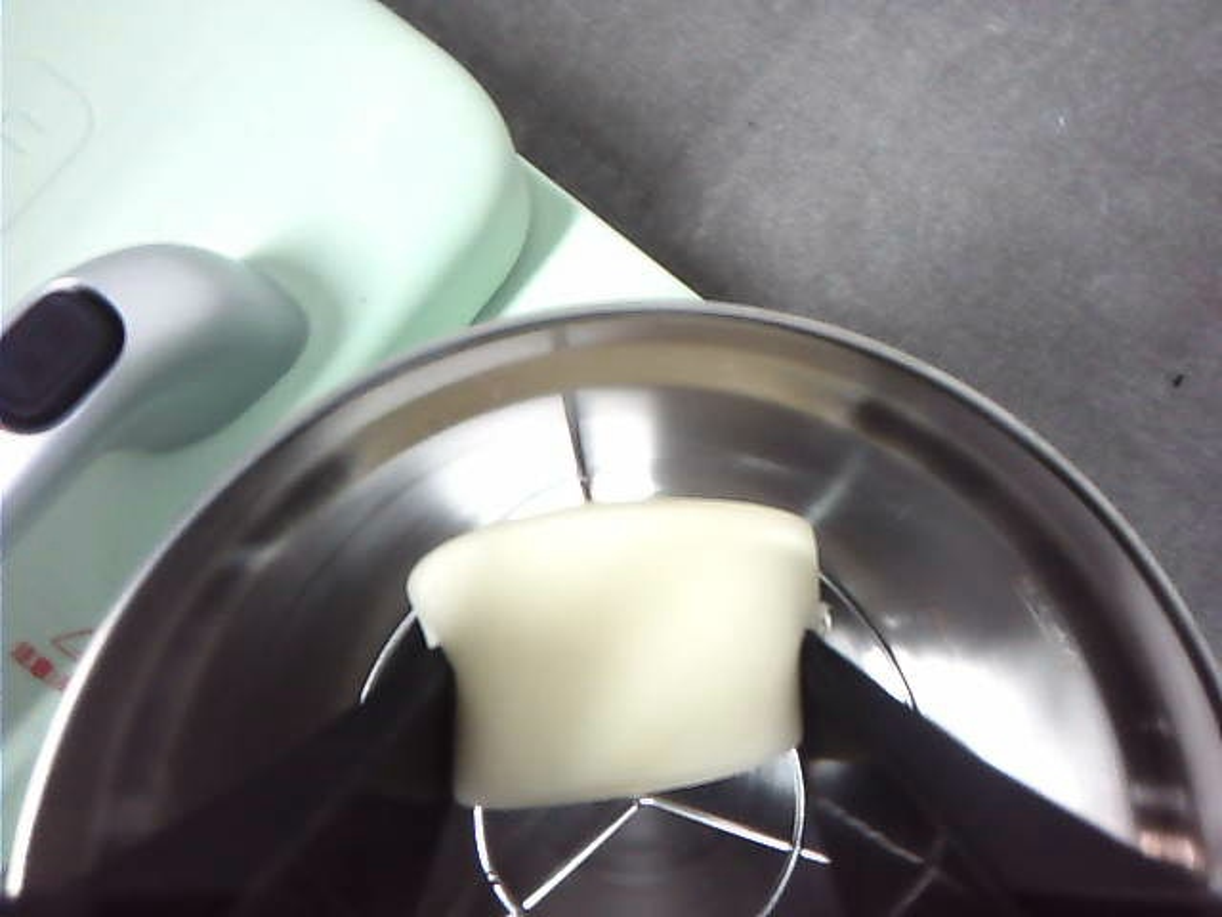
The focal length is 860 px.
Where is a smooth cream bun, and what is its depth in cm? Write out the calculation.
Location: (623, 639)
Edge pixels: (454, 668), (805, 628)
Span in the image = √((805 − 454)² + (668 − 628)²) = 353 px
Real span ≈ 4.3 cm
Distance = focal length × real span / span in the image = 860 × 4.3 / 353 = 10.5 cm
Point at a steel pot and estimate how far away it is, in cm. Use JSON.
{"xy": [993, 572], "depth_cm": 12.4}
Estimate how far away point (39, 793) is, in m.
0.10
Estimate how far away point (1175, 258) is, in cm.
26.1
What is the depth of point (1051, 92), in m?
0.27
